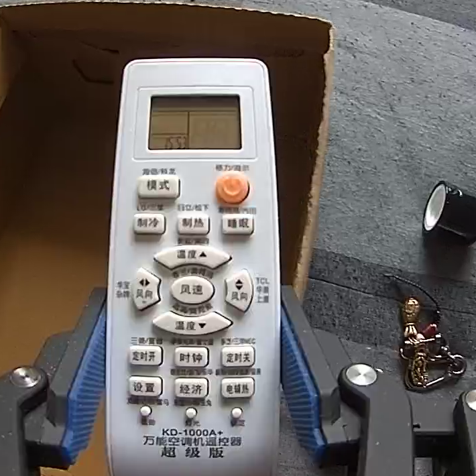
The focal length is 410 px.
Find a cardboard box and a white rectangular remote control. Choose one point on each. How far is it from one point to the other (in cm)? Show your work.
Cardboard box: pixel (9, 177), depth ≈ 28.4 cm
White rectangular remote control: pixel (192, 417), depth ≈ 9.5 cm
Offset in the image plane ≈ 15.2 cm
Depth offset = 28.4 - 9.5 = 18.9 cm
Straight-line distance = √(offset in the image plane² + depth offset²) = √(15.2² + 18.9²) = 24.3 cm
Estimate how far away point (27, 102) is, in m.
0.284
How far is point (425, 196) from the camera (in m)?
0.264
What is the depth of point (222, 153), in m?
0.116
